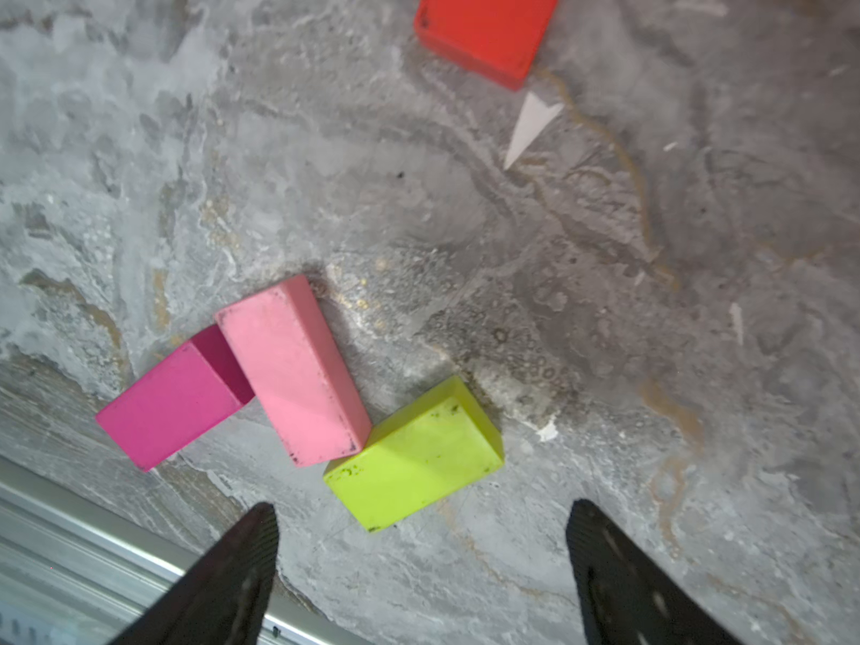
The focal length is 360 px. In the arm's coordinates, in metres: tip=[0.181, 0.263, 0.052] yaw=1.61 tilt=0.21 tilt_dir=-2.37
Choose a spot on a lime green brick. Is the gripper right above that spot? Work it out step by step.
Lime green brick: pixel (433, 449)
Spot straight below the gripper: (439, 453)
Error right in the picture: about -0.003 m
Error up in the picture: about 0.001 m
Picture right, in the arm's axes = (cos(yaw), sin(yaw)) = (cos(1.61), sin(1.61)) = (-0.039, 0.999)
Picture up, in the arm's axes = (-sin(yaw), cos(yaw)) = (-0.999, -0.039)
Move = error right * picture right + error up * picture up = -0.003 * (-0.039, 0.999) + 0.001 * (-0.999, -0.039) = (-0.001, -0.003) m
Target = tip + move = (0.181, 0.263) + (-0.001, -0.003) = (0.180, 0.260) m
Distance to move = sqrt((-0.001)^2 + (-0.003)^2) = 0.003 m
Lined up (within 0.02 m)? 0.003 < 0.02, so yes
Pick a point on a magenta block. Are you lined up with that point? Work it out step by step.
Magenta block: pixel (193, 391)
Spot straight below the gripper: (439, 453)
Error right in the picture: about -0.087 m
Error up in the picture: about 0.015 m
Picture right, in the arm's axes = (cos(yaw), sin(yaw)) = (cos(1.61), sin(1.61)) = (-0.039, 0.999)
Picture up, in the arm's axes = (-sin(yaw), cos(yaw)) = (-0.999, -0.039)
Move = error right * picture right + error up * picture up = -0.087 * (-0.039, 0.999) + 0.015 * (-0.999, -0.039) = (-0.012, -0.087) m
Target = tip + move = (0.181, 0.263) + (-0.012, -0.087) = (0.169, 0.176) m
Distance to move = sqrt((-0.012)^2 + (-0.087)^2) = 0.088 m
Lined up (within 0.02 m)? 0.088 >= 0.02, so no
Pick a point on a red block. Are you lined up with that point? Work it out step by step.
Red block: pixel (487, 34)
Spot straight below the gripper: (439, 453)
Error right in the picture: about 0.009 m
Error up in the picture: about 0.111 m
Picture right, in the arm's axes = (cos(yaw), sin(yaw)) = (cos(1.61), sin(1.61)) = (-0.039, 0.999)
Picture up, in the arm's axes = (-sin(yaw), cos(yaw)) = (-0.999, -0.039)
Move = error right * picture right + error up * picture up = 0.009 * (-0.039, 0.999) + 0.111 * (-0.999, -0.039) = (-0.111, 0.005) m
Target = tip + move = (0.181, 0.263) + (-0.111, 0.005) = (0.070, 0.268) m
Distance to move = sqrt((-0.111)^2 + 0.005^2) = 0.111 m
Lined up (within 0.02 m)? 0.111 >= 0.02, so no
